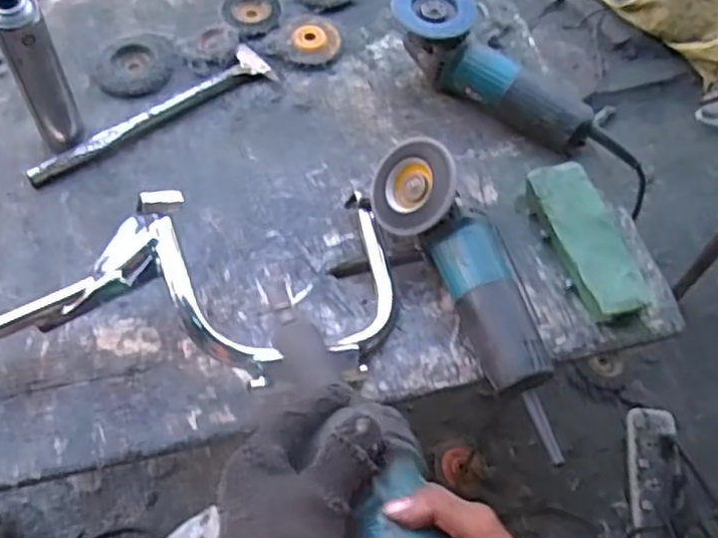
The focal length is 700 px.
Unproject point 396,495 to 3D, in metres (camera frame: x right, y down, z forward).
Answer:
(0.022, 0.145, 0.452)

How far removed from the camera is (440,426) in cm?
108.5

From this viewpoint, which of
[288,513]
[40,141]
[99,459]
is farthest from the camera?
[40,141]

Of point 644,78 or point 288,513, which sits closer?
point 288,513

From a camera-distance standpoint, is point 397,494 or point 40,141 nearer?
point 397,494

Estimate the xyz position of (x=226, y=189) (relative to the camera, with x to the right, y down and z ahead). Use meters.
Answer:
(-0.154, -0.092, 0.787)

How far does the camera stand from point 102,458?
634mm

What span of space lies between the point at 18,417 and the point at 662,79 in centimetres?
128.4

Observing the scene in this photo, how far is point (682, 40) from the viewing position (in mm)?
1387

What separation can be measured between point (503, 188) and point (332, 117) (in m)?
0.218

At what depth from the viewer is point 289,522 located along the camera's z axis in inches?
16.42

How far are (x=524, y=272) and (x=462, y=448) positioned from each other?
0.398 meters

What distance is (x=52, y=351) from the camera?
0.673 metres

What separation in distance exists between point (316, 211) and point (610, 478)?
0.612 metres

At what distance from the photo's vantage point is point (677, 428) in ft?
3.623

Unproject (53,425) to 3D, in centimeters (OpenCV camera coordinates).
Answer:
(-29.4, 15.0, 64.1)

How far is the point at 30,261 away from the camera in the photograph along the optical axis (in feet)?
2.359

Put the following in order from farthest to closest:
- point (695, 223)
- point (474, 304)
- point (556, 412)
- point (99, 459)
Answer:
1. point (695, 223)
2. point (556, 412)
3. point (474, 304)
4. point (99, 459)

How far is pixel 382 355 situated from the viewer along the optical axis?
0.719m

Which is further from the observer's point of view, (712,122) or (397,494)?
(712,122)

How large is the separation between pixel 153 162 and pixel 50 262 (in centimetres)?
16.6

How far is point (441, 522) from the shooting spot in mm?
425

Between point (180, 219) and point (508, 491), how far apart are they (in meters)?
0.629
